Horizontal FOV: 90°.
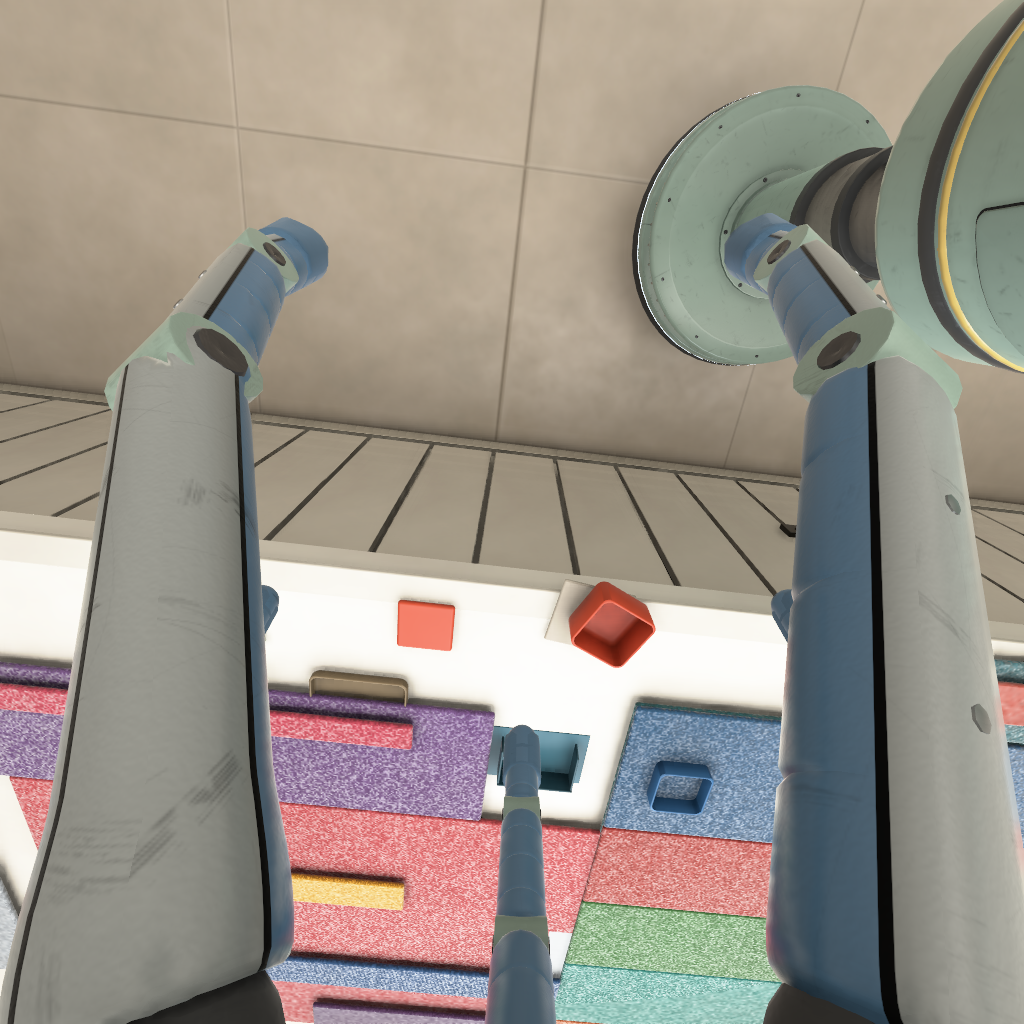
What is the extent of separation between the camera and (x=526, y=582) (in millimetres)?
613

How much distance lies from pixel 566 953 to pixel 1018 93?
113.9 cm

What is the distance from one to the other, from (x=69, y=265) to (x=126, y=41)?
1.542 feet

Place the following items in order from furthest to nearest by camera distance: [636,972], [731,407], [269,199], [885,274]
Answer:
[731,407] > [269,199] > [636,972] > [885,274]

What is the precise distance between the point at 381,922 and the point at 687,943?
0.490 metres

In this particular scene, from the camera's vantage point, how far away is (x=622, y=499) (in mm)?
1053

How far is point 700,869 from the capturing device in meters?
0.745

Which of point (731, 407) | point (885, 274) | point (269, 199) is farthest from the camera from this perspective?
point (731, 407)

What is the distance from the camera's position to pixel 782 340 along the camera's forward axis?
0.954 m

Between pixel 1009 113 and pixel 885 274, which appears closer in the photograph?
pixel 1009 113

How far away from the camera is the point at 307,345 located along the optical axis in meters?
1.232

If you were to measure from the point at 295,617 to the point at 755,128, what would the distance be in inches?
39.72

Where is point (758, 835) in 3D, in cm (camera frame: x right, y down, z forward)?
(34.3, 45.0, 71.4)

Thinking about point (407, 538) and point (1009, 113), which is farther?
point (407, 538)

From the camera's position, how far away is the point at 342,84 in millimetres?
1029

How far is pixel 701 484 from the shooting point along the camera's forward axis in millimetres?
1205

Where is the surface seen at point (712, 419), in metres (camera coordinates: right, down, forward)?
(0.503, -0.232, 1.287)

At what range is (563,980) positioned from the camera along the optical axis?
869 millimetres

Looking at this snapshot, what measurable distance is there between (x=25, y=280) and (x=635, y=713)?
62.80 inches

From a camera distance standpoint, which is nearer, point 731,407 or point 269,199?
point 269,199

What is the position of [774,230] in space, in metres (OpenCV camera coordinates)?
(0.059, -0.063, 0.115)

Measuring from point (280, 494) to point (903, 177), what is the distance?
0.881 metres

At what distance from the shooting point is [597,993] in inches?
34.78
